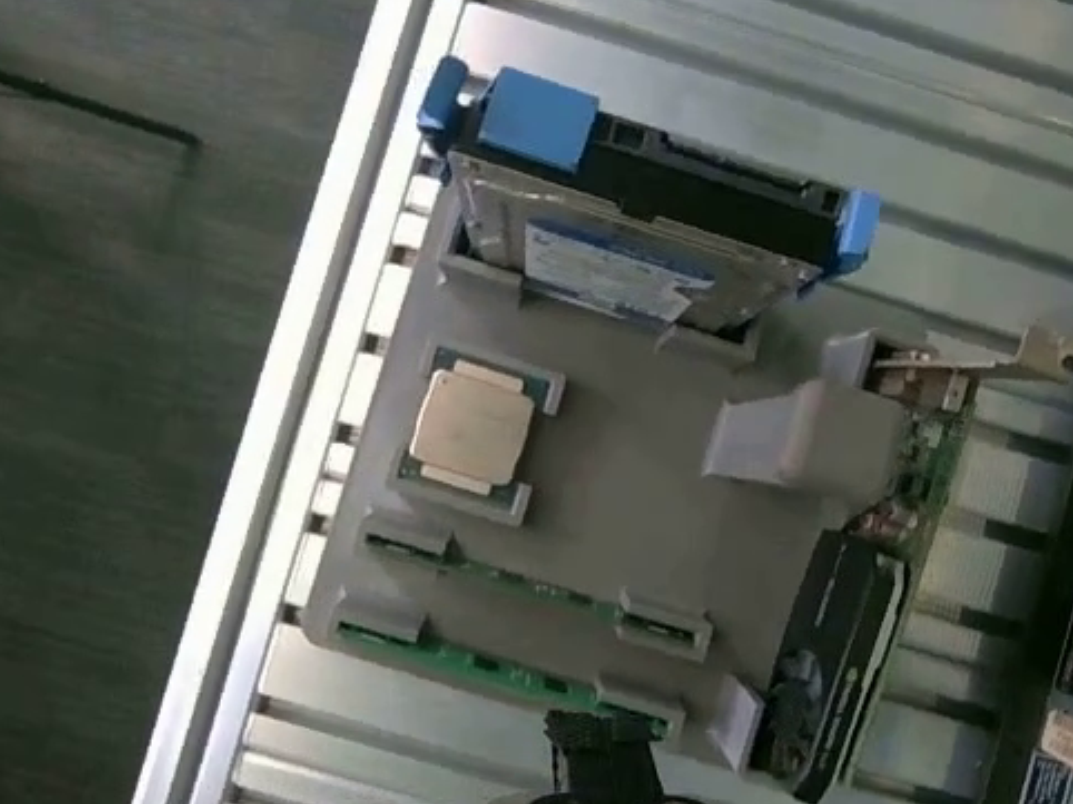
If the robot must leave behind whichever item appears nearer the top of the photo, which of the dark card @ [835, 642] or the square silver processor chip @ [470, 426] does it take?
A: the dark card B: the square silver processor chip
A: the dark card
Would nudging the dark card @ [835, 642] leftward in the camera's view give it more room from the ram?
A: no B: yes
A: no
Leave the leftmost of the two items and take the other. Which one gets taken, the dark card @ [835, 642] or the ram?
A: the dark card B: the ram
A: the dark card
Reading the image line by line, starting at the top like a page of text, which of the hard drive or the square silver processor chip @ [470, 426] comes later?
A: the square silver processor chip B: the hard drive
A: the square silver processor chip
